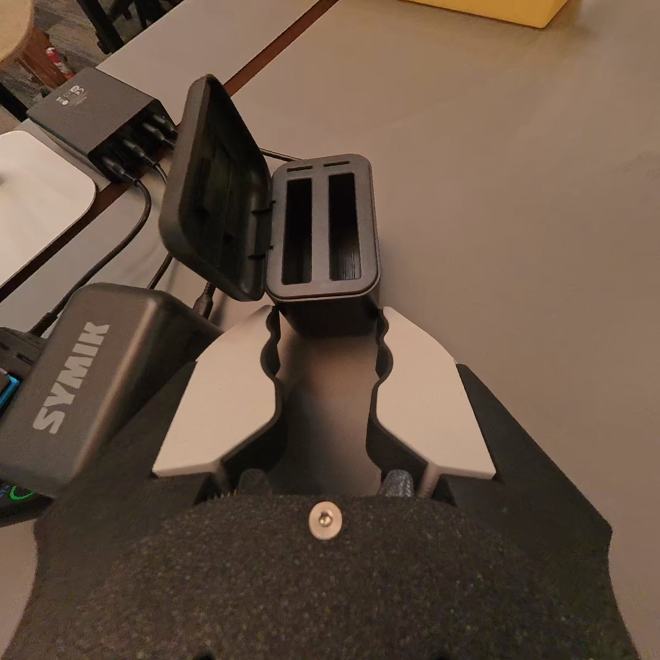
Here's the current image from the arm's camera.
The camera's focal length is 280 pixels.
Please report the distance between the lens and point (539, 367). (Unit: centimetres) Digits only. 13.4
distance point (539, 367) and point (328, 191)
(Unit: centimetres) Digits only. 13.0
In three-dimensional space, how far apart are point (459, 591) and point (53, 176)? (Unit: centimetres) Digits only. 35.2
I want to know how far point (328, 191) is from the camera. (Unit: centimetres) Digits only. 12.4
What's the camera's distance to point (53, 176)? (Unit: centimetres) Digits only. 22.8
So how far is point (575, 314) from point (553, 310)? (Unit: centimetres) Digits only. 1.0
I'm trying to figure out if point (68, 472) or point (575, 314) is closer to the camera. Which? point (68, 472)
